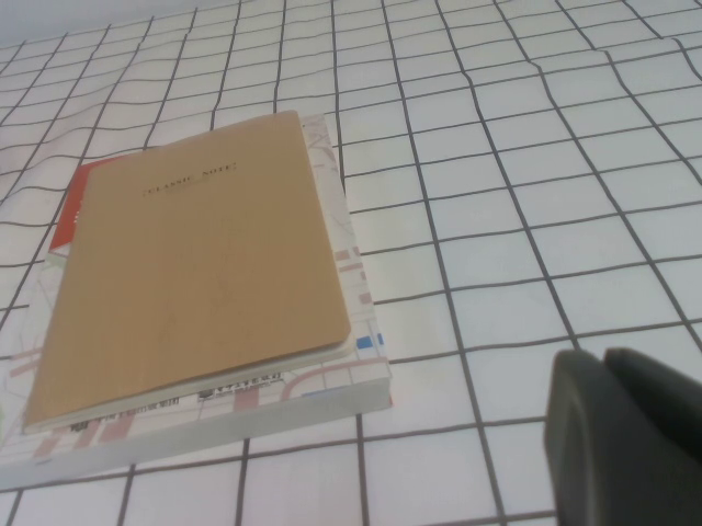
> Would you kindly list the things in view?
A notebook, books, a gridded cloth and a dark gripper.
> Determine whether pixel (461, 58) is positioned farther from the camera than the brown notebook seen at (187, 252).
yep
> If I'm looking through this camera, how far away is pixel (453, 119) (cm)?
Close to 44.3 cm.
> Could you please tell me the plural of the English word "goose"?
Geese
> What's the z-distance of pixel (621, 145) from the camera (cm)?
It's 38.8 cm away.
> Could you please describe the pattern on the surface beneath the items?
It is white with a grid of dark lines.
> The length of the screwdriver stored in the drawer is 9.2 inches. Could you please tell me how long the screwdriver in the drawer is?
9.2 inches
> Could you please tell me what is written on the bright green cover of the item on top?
The cover is brown, not green; it says "Classic Note".
